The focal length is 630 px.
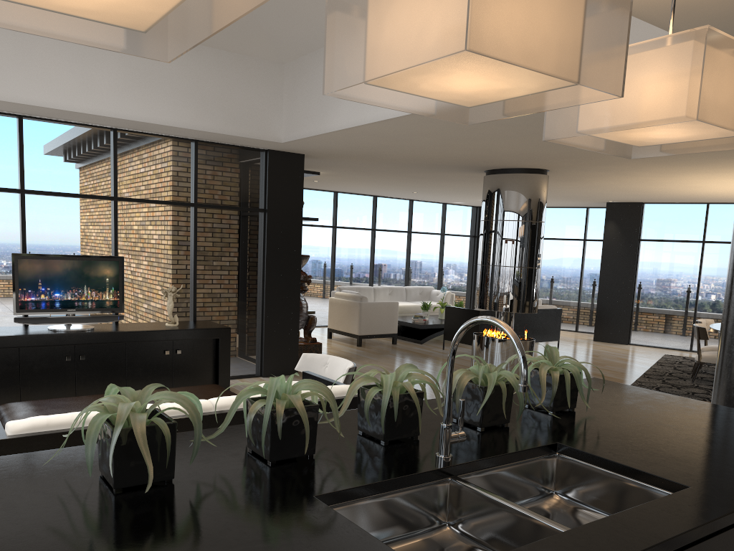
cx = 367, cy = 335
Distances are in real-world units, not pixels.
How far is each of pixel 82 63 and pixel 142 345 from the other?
263cm

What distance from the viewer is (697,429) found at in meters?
2.22

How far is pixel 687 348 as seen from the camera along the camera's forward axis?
468 inches

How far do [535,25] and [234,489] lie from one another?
124 cm

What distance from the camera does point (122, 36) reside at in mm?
1386

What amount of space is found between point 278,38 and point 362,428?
542 cm

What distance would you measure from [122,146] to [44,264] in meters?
1.55

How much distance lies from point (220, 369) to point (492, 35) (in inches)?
229

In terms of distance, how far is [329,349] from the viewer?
10.1m

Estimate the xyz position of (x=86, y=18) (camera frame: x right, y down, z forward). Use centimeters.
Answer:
(-56, -63, 126)

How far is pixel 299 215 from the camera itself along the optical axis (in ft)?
25.5

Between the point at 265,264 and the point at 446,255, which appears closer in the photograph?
the point at 265,264

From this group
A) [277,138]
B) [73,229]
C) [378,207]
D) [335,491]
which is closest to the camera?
[335,491]

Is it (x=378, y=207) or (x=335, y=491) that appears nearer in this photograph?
(x=335, y=491)

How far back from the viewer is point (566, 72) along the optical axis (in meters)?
1.44

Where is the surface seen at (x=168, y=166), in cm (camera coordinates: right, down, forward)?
(-217, -185, 689)

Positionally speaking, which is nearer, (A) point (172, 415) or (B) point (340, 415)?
(B) point (340, 415)

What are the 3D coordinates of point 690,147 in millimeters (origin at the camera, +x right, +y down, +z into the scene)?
(1192, -695, 2331)

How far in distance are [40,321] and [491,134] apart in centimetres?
456

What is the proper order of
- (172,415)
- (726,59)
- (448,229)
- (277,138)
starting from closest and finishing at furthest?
(726,59)
(172,415)
(277,138)
(448,229)

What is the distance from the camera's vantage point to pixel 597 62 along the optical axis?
1.50 m

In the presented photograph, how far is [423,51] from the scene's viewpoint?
1.36 metres

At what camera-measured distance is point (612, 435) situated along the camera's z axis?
6.87 ft
